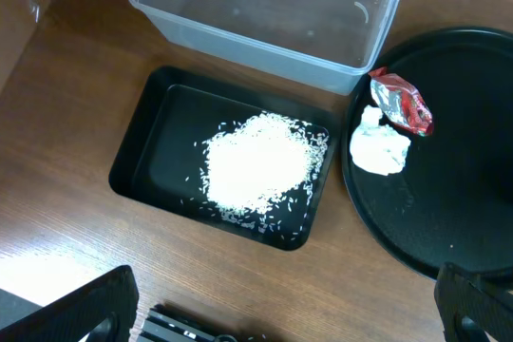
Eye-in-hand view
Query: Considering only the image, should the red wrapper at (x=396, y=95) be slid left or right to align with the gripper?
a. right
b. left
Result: b.
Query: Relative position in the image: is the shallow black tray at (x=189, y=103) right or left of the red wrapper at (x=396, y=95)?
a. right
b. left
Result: b.
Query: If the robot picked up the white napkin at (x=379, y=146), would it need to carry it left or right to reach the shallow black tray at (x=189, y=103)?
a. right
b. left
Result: b.
